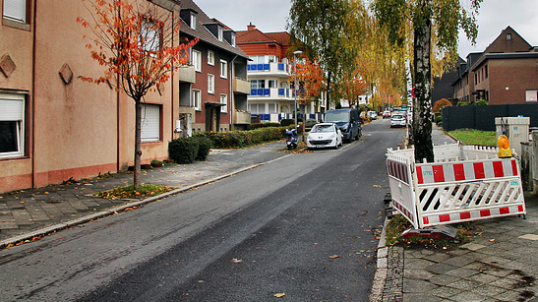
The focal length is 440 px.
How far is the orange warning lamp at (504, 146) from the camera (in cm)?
784.0
